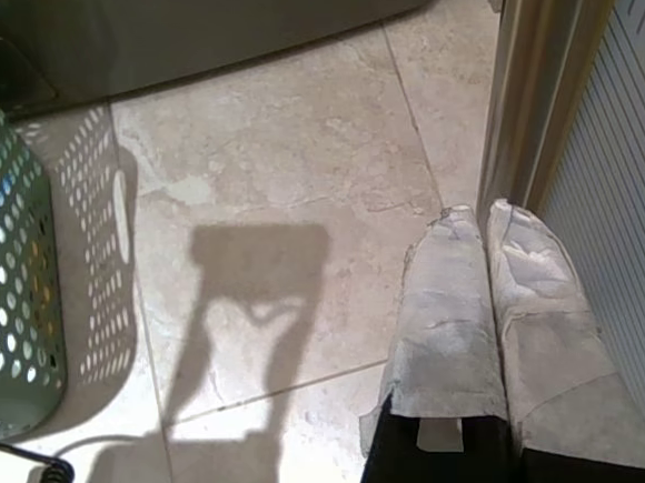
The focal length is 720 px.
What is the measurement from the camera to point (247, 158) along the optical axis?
807 mm

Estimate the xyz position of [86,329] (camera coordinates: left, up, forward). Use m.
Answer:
(0.237, -0.089, 0.769)

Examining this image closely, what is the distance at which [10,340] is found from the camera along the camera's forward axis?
62.7cm

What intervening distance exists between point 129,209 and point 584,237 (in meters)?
0.514

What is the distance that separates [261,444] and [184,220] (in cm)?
25.4

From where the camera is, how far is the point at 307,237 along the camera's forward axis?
76.5 cm

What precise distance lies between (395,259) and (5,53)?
43.1 cm

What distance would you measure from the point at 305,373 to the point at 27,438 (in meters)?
0.276

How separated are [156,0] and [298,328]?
0.347m

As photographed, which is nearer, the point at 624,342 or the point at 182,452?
the point at 624,342

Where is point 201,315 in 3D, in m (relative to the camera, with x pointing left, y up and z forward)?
(0.120, -0.075, 0.752)

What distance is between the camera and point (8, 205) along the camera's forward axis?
687 mm

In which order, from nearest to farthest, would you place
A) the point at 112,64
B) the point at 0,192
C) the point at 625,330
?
1. the point at 625,330
2. the point at 0,192
3. the point at 112,64

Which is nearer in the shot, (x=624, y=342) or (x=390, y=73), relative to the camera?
(x=624, y=342)

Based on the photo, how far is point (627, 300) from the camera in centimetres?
40.2

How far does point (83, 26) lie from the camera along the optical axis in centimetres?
73.3

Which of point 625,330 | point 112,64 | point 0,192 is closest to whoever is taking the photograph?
point 625,330

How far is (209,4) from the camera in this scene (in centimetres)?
74.0

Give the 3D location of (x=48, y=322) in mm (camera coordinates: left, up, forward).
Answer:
(256, -77, 719)

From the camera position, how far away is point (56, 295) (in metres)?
0.762

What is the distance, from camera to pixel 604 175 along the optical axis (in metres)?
0.390

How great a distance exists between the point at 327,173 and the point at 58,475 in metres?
0.413

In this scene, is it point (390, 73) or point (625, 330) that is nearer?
point (625, 330)
